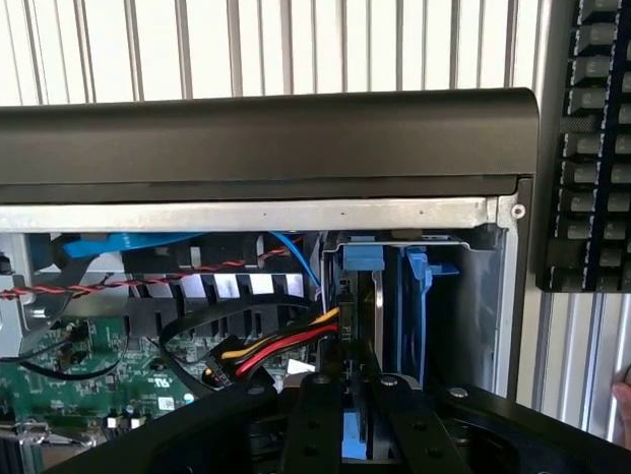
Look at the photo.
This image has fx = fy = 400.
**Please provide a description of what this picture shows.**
An open computer case with a green circuit board, coloured cables and blue plastic parts lies on a ridged pale surface, with a black gripper reaching in from the bottom and a black keyboard at the upper right.

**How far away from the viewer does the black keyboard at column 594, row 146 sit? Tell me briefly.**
Roughly 10.3 inches.

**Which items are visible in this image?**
An open computer case, a green circuit board, cables, blue plastic parts, a black keyboard and a black gripper are visible.

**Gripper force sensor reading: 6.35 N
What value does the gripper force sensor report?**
6.35 N.

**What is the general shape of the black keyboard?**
A long rectangle.

